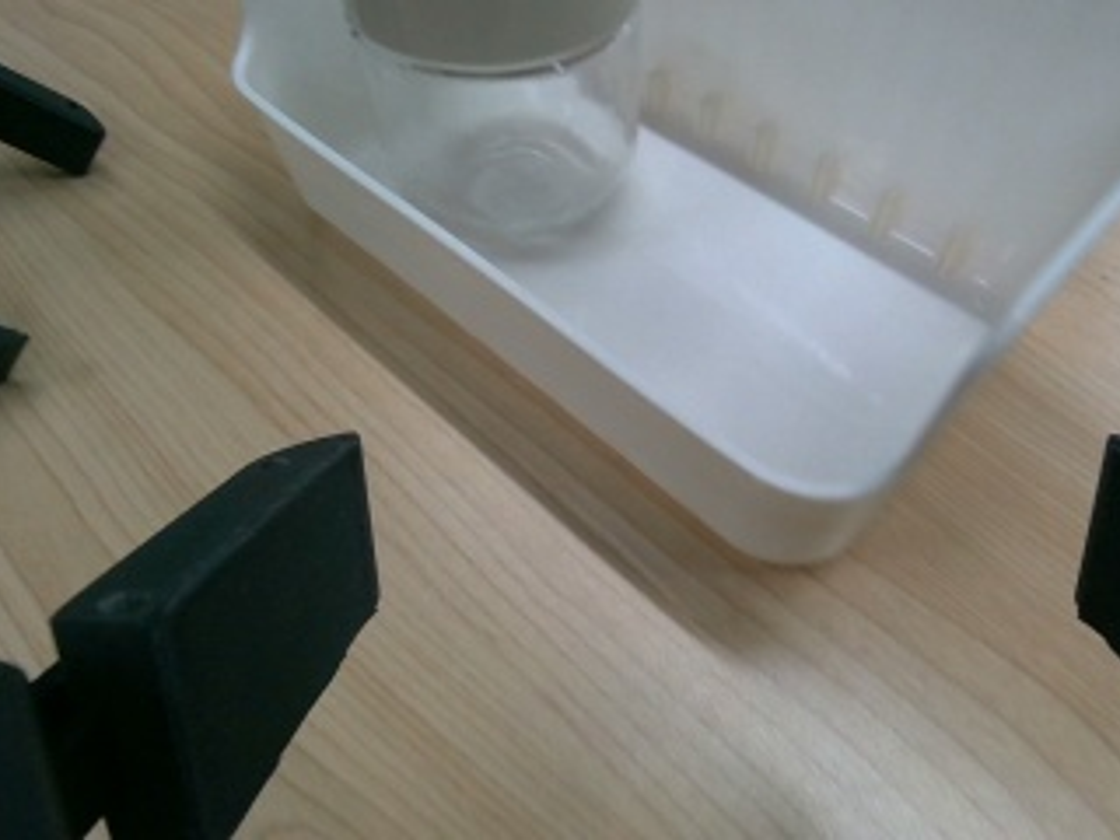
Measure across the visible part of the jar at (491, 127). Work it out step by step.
Real span ≈ 7.5 cm
Edge pixels: (376, 127), (635, 127)
Span in pixels = 635 - 376 = 259 px
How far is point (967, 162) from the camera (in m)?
0.223
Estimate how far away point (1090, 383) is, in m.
0.227
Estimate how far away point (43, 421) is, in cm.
20.7
